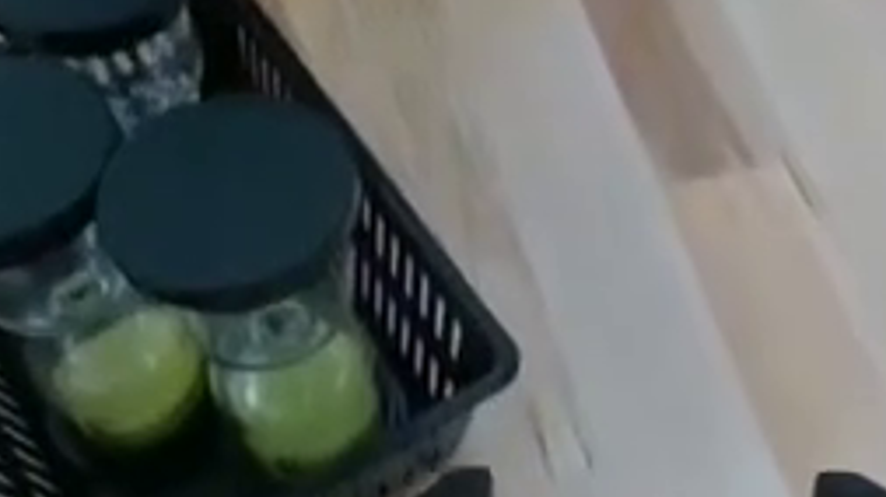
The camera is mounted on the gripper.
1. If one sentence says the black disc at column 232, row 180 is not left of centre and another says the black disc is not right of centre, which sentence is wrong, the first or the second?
the first
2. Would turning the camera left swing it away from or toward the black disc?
toward
